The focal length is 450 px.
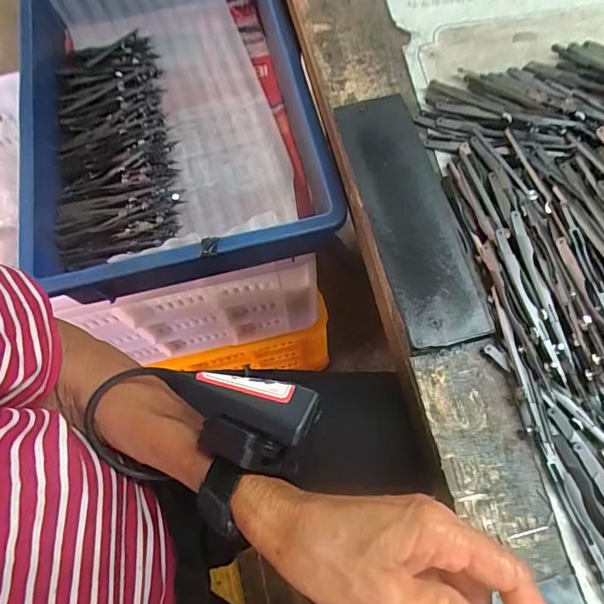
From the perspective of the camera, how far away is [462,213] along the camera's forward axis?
13.47 inches

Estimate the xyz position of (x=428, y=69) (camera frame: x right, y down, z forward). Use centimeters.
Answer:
(11.1, -20.4, 39.9)

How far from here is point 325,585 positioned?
19.2 centimetres

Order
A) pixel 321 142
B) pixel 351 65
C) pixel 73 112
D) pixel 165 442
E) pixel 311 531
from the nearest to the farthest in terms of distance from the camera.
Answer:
1. pixel 311 531
2. pixel 165 442
3. pixel 351 65
4. pixel 321 142
5. pixel 73 112

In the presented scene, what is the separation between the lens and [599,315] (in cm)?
28.1

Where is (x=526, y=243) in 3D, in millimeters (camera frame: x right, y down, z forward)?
(150, -39, 302)

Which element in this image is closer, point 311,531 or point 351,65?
point 311,531

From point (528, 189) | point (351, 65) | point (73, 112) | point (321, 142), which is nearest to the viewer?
point (528, 189)

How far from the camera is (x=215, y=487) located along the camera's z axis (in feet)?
0.74

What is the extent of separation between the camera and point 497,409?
11.57 inches

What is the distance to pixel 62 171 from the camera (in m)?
0.46

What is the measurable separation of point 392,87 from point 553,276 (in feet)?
0.69

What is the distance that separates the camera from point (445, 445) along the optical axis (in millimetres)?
286

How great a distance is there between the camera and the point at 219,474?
0.739ft

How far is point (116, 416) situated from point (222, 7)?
49.6 centimetres

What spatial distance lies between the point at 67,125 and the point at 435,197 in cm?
40.4

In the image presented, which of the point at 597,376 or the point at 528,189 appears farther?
the point at 528,189

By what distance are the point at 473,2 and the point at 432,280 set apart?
0.974ft

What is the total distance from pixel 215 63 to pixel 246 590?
1.867ft

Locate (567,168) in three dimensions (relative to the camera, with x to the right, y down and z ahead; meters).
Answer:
(0.192, -0.097, 0.328)

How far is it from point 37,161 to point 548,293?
45.9 cm

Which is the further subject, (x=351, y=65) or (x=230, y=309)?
(x=230, y=309)

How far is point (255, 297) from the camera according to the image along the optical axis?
57.9 centimetres
